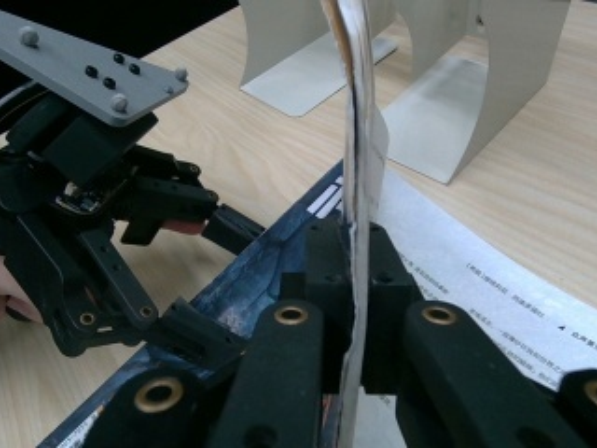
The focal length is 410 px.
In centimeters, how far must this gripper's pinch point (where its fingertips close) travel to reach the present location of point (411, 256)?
13.7

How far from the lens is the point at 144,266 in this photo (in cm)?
27.1

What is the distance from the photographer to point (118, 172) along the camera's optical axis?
197 mm

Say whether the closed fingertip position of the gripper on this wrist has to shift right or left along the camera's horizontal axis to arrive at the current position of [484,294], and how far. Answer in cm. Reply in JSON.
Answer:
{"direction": "right", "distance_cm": 8.8}

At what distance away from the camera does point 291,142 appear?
323 millimetres

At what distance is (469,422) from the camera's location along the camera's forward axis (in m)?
0.05

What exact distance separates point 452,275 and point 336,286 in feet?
0.54

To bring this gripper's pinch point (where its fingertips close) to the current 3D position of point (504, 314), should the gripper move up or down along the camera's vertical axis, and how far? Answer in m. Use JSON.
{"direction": "down", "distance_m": 0.038}

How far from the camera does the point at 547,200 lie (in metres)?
0.24

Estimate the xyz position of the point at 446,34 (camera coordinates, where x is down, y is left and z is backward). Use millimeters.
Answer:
(-160, -125, -339)

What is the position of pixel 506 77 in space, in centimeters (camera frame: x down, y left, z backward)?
(-9.2, -13.0, -25.0)

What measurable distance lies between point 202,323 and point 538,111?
0.28 meters

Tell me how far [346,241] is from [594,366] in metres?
0.16

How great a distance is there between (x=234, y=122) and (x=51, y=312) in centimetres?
23.8

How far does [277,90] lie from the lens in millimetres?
374

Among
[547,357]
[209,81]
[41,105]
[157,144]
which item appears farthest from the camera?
[209,81]

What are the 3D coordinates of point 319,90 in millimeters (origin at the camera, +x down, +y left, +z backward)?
(-119, -19, -361)

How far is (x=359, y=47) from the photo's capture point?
0.228 ft

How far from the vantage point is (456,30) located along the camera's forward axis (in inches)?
13.54

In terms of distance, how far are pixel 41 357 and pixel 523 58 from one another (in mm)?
350

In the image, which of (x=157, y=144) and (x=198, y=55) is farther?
(x=198, y=55)

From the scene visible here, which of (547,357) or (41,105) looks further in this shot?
(547,357)

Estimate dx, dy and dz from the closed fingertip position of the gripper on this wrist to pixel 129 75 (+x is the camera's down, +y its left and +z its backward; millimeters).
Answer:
(-68, 79, -52)

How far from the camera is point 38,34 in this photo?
14.3 centimetres

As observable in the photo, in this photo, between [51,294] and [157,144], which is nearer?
[51,294]

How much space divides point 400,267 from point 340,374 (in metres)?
0.03

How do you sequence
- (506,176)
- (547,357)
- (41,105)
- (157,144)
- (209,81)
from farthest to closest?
(209,81) → (157,144) → (506,176) → (547,357) → (41,105)
